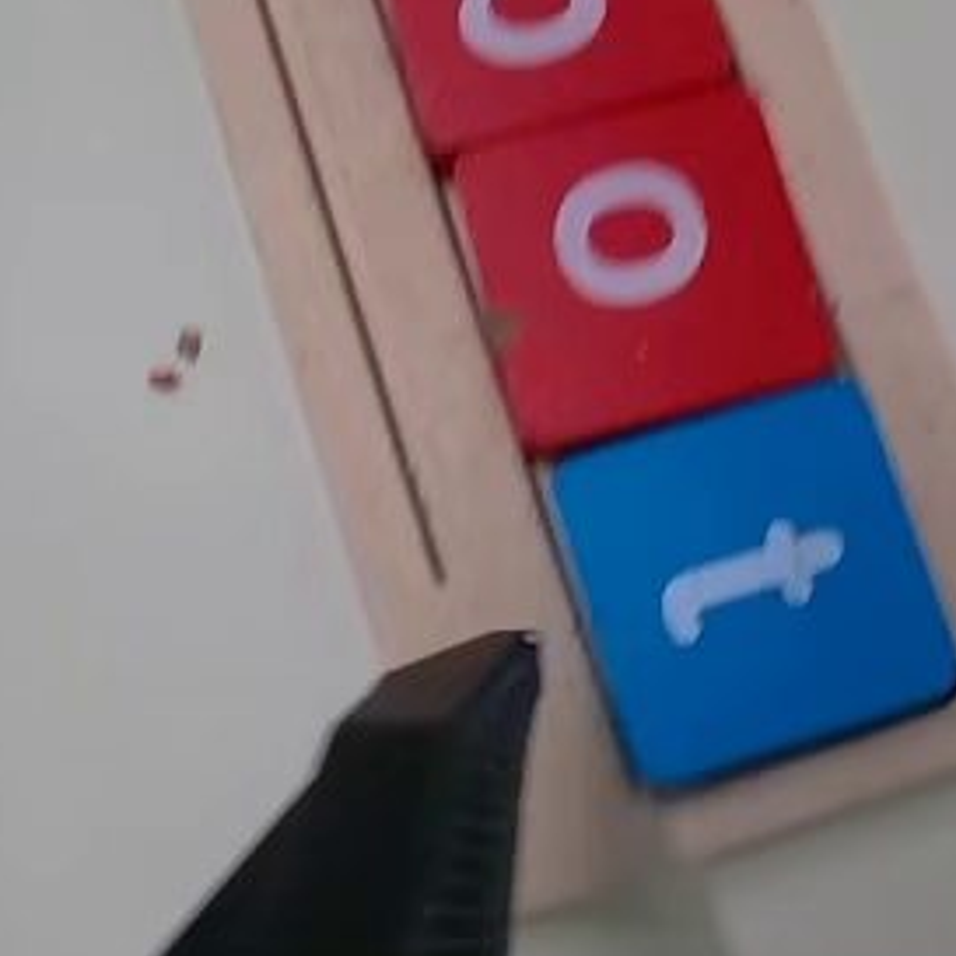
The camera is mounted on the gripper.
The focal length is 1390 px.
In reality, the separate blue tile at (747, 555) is 3.2 cm wide.
